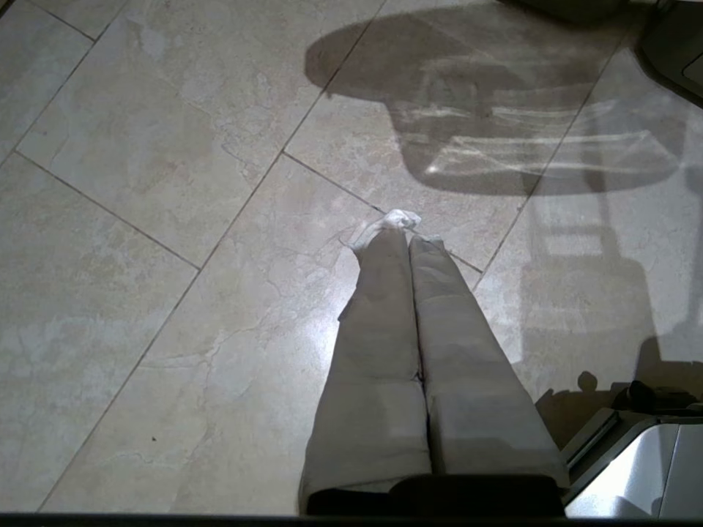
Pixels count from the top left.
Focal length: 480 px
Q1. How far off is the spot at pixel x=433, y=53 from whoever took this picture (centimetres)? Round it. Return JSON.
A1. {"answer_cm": 71}

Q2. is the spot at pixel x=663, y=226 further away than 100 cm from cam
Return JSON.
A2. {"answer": false}

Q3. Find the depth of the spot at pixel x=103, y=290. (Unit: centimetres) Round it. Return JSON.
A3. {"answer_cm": 66}

